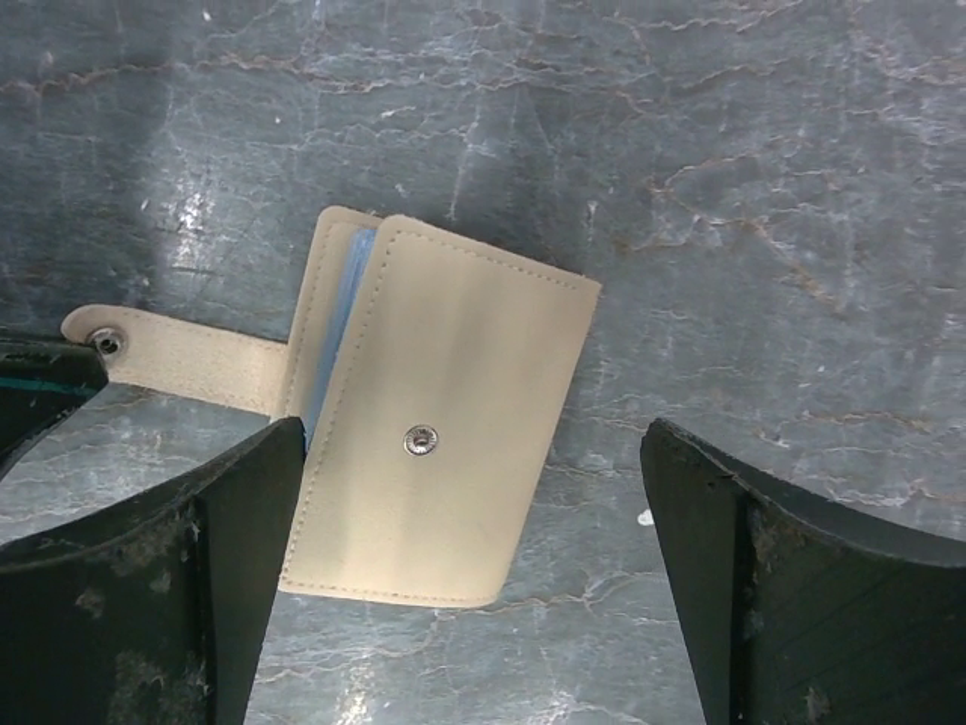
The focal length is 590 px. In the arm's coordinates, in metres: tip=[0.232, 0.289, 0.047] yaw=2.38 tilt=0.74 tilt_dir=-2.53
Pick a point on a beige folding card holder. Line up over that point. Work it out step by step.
Beige folding card holder: pixel (464, 339)
Spot straight below the gripper: (463, 419)
Offset right in the image ~ 0.000 m
Offset up in the image ~ 0.022 m
Image right, in the arm's axes = (cos(yaw), sin(yaw)) = (cos(2.38), sin(2.38)) = (-0.724, 0.690)
Image up, in the arm's axes = (-sin(yaw), cos(yaw)) = (-0.690, -0.724)
Move = offset right * image right + offset up * image up = 0.000 * (-0.724, 0.690) + 0.022 * (-0.690, -0.724) = (-0.015, -0.016) m
New position = tip + move = (0.232, 0.289) + (-0.015, -0.016) = (0.217, 0.273) m
Length of the move = sqrt((-0.015)**2 + (-0.016)**2) = 0.022 m
Lined up before moving (within 0.02 m)? 0.022 >= 0.02, so no
